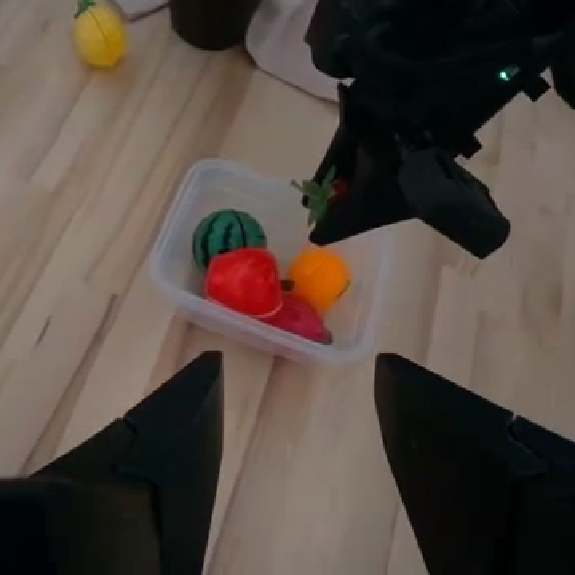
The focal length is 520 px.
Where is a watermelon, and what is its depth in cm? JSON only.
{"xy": [227, 232], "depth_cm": 41.0}
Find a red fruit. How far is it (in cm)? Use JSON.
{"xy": [241, 280], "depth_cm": 37.4}
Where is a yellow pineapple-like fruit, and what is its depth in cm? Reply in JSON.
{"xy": [99, 31], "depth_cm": 47.8}
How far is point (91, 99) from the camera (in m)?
0.50
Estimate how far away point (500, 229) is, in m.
0.24
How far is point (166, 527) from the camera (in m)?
0.06
